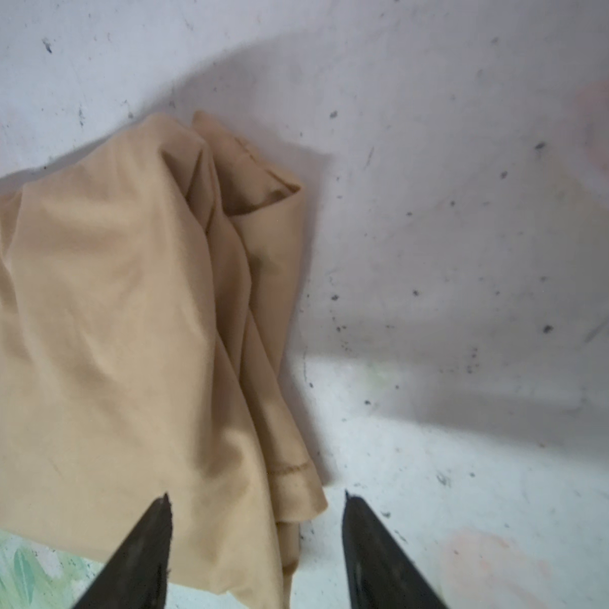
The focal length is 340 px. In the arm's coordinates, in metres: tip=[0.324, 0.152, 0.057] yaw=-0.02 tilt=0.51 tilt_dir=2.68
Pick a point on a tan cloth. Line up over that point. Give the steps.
Tan cloth: at (99, 290)
Where the gripper would land: (298, 442)
Gap right in the picture ≈ -0.071 m
Gap up in the picture ≈ 0.052 m
Picture right, in the arm's axes = (cos(yaw), sin(yaw)) = (cos(-0.02), sin(-0.02)) = (1.000, -0.020)
Picture up, in the arm's axes = (-sin(yaw), cos(yaw)) = (0.020, 1.000)
Move = gap right * picture right + gap up * picture up = -0.071 * (1.000, -0.020) + 0.052 * (0.020, 1.000) = (-0.070, 0.053) m
Target = tip + move = (0.324, 0.152) + (-0.070, 0.053) = (0.254, 0.205) m
Distance to move = sqrt((-0.070)^2 + 0.053^2) = 0.088 m
Already lined up (within 0.02 m)? 0.088 >= 0.02, so no
